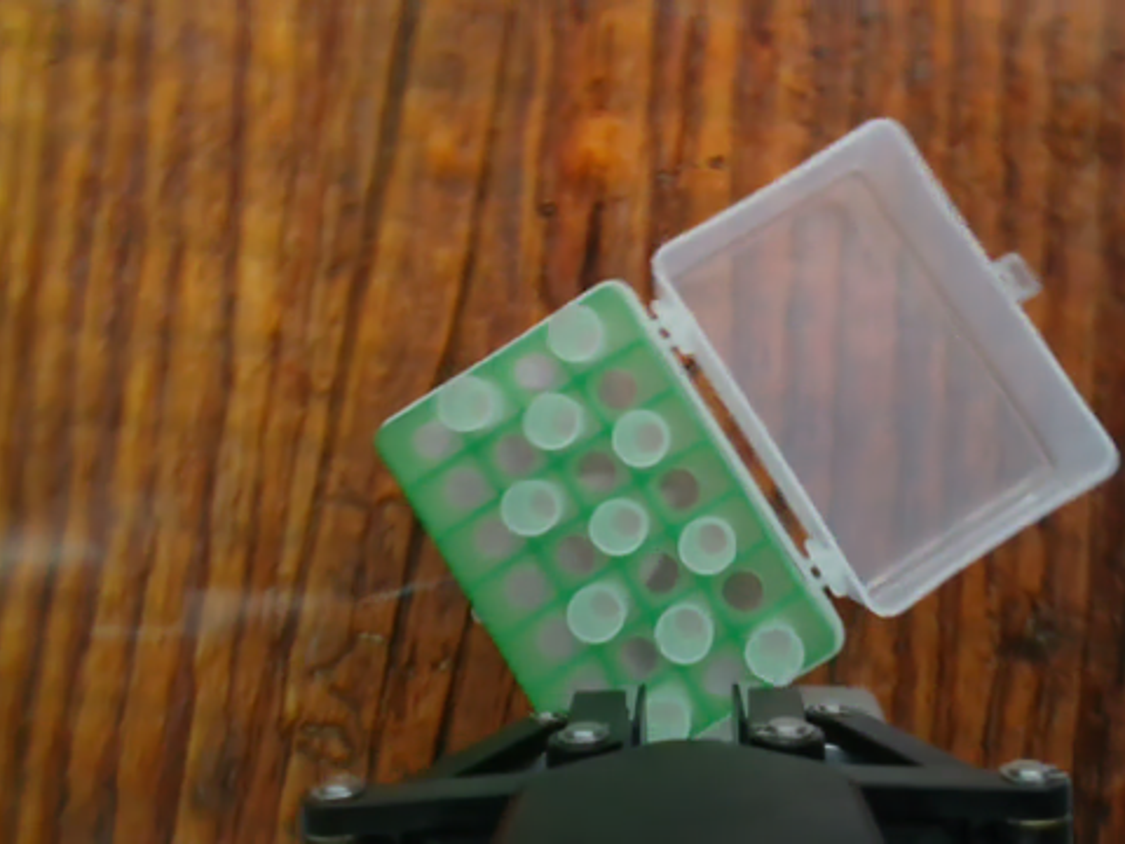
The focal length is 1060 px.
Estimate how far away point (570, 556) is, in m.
0.29
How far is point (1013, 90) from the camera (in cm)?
42.5
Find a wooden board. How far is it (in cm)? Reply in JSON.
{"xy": [289, 191], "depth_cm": 44.6}
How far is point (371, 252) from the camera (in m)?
0.44
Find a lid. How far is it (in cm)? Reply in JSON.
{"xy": [842, 312], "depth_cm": 42.6}
